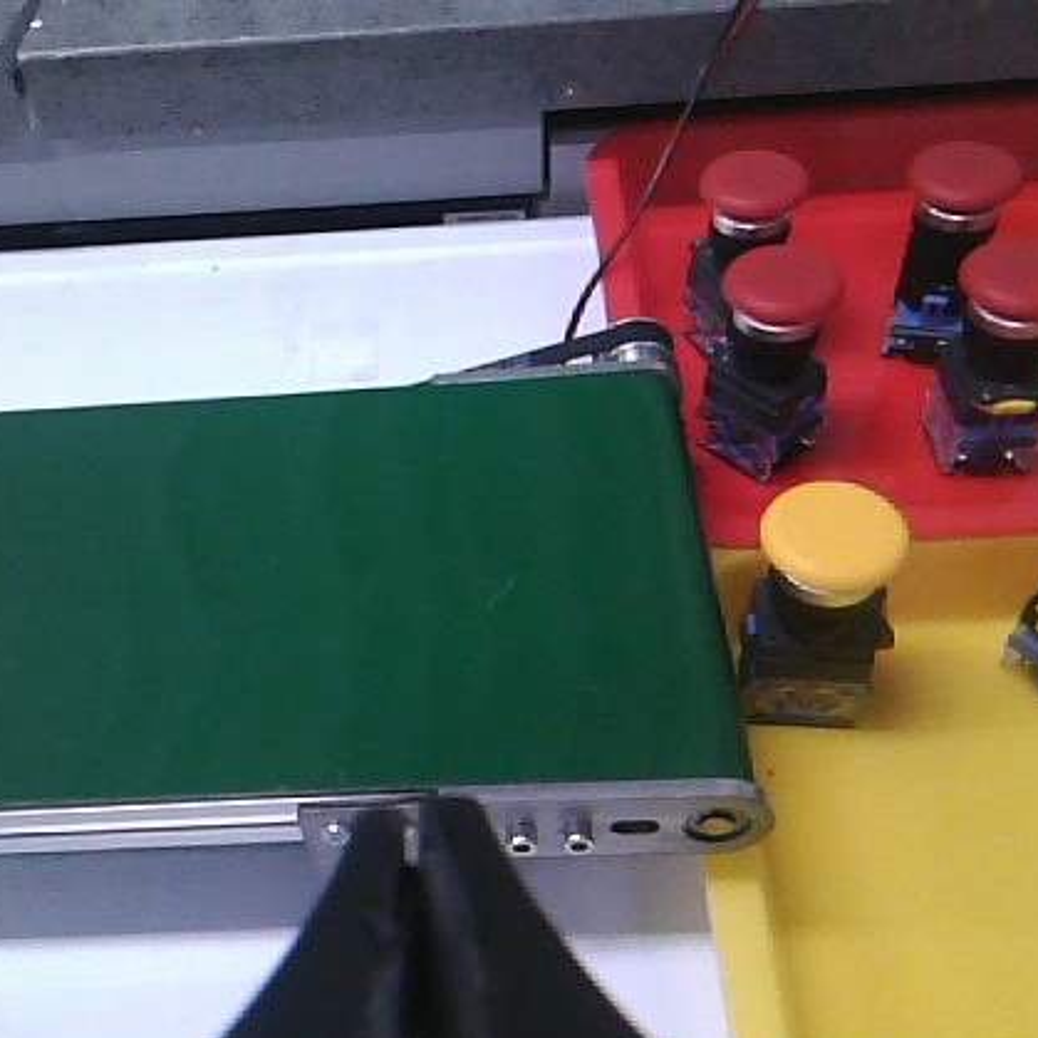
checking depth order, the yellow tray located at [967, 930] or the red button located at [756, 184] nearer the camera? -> the yellow tray
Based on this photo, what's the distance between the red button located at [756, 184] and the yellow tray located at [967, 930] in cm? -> around 25.5 cm
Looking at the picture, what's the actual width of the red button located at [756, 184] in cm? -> around 3.7 cm
